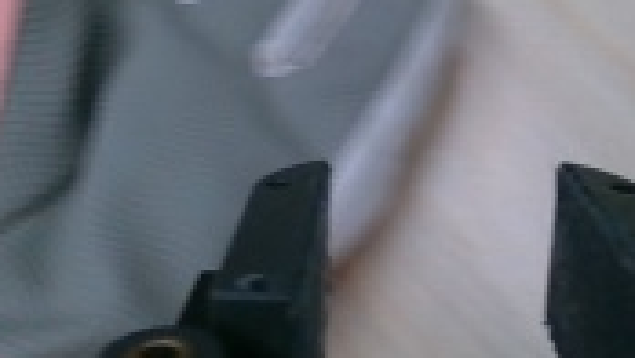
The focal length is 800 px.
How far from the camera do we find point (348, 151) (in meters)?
0.157

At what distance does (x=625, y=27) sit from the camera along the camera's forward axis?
18.6 centimetres

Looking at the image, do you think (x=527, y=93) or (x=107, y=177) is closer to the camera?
(x=107, y=177)

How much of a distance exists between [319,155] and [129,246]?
4.0cm

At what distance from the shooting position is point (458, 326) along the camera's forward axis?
157 millimetres

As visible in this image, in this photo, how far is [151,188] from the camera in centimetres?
15.8

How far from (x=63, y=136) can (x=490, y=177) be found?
9.0cm

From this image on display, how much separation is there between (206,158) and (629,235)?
9.5 centimetres

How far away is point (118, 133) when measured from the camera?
16.2 centimetres

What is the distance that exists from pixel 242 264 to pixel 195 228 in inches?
2.96

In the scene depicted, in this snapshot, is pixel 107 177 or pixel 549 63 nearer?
pixel 107 177

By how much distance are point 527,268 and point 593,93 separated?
0.152ft

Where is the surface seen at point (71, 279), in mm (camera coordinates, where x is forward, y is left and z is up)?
(155, 47, -19)

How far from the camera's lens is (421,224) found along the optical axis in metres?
0.168

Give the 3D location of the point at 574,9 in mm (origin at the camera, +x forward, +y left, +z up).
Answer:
(190, -63, 42)

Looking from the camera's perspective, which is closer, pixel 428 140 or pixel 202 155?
pixel 202 155

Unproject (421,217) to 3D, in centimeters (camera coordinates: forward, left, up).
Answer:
(16.9, -2.3, -0.8)

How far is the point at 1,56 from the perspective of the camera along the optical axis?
0.163 m

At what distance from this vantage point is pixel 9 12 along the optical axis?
16.4 centimetres

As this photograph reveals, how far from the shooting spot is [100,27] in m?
0.174

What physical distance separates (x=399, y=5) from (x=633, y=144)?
60 mm
